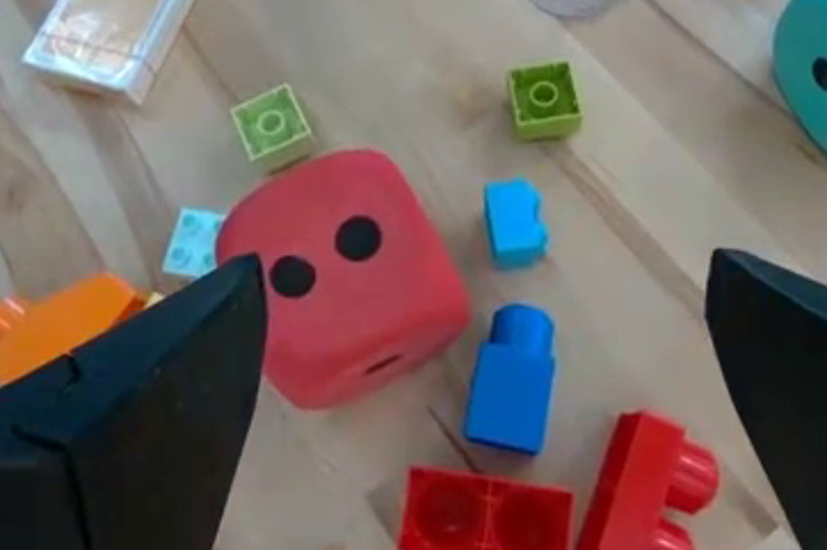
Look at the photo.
If the image were mirrored left-to-right, which side would the red die at pixel (364, 286) be on relative to the blue block at pixel (508, 414), right or left? -> Right
From the camera's view, to catch the blue block at pixel (508, 414) before it topples sideways into the red die at pixel (364, 286), put the support on its left or right side? -> Left
